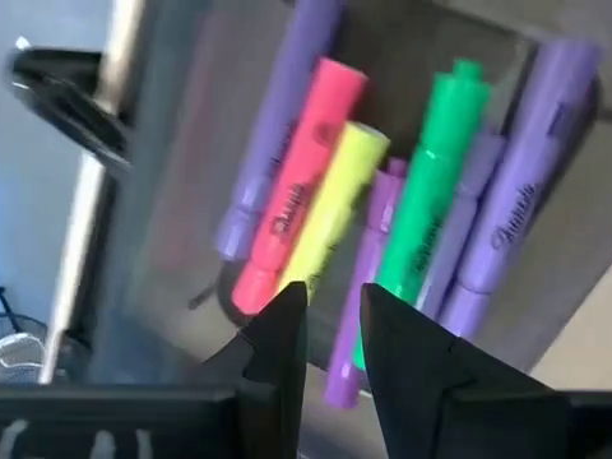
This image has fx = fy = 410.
Which way does the green marker seen at (459, 96) slide in the picture if it's pulled toward the red marker seen at (338, 84), left or right? Answer in JSON. Answer: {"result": "left"}
Of the two upright gridlines in a rule-of-thirds overlay, which one, right or left, is closer to the green marker seen at (459, 96)? Answer in JSON. Answer: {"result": "right"}
